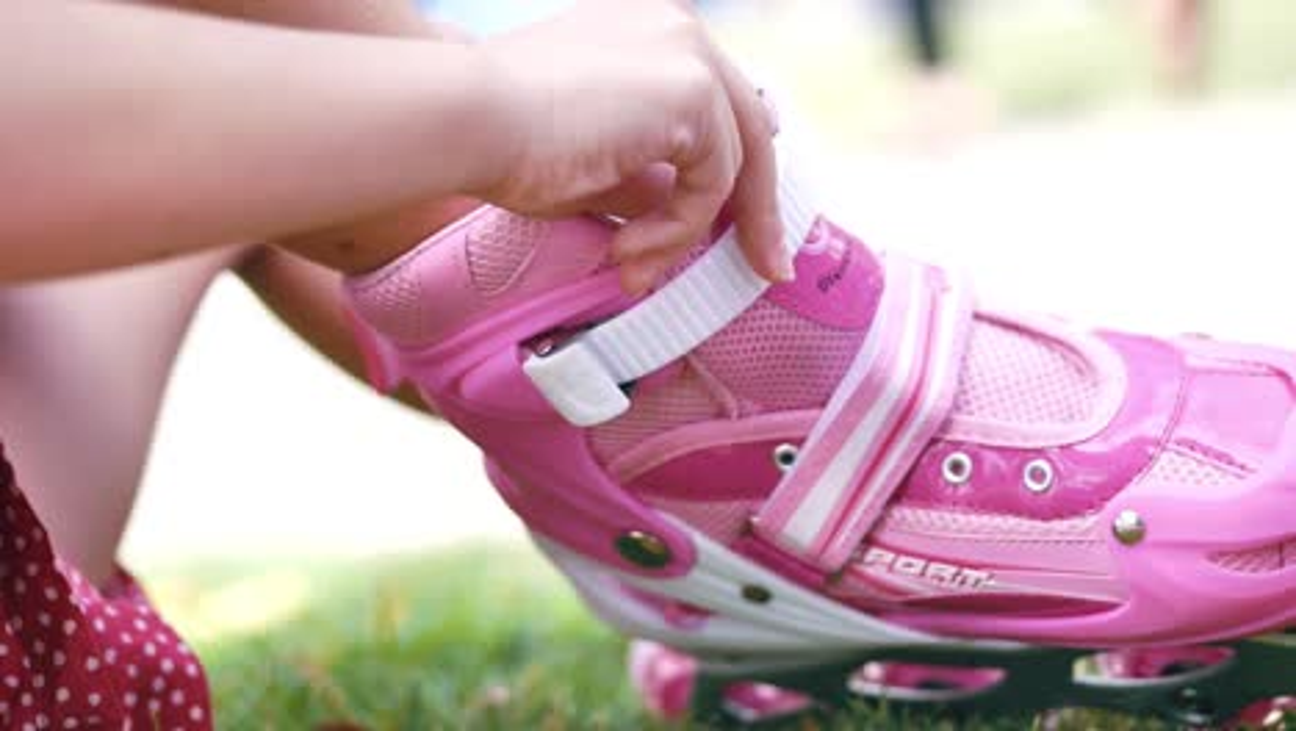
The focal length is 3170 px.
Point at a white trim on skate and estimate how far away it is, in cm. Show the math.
Position in the image: (732, 613)
Opposite edges: (544, 552), (1014, 646)
Apparent span = √((1014 − 544)² + (646 − 552)²) = 479 px
True span ≈ 15.0 cm
Depth = focal length × true span / apparent span = 3170 × 15.0 / 479 = 99.3 cm
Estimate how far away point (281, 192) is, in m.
0.754
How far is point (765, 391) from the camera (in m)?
0.958
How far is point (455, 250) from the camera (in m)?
0.919
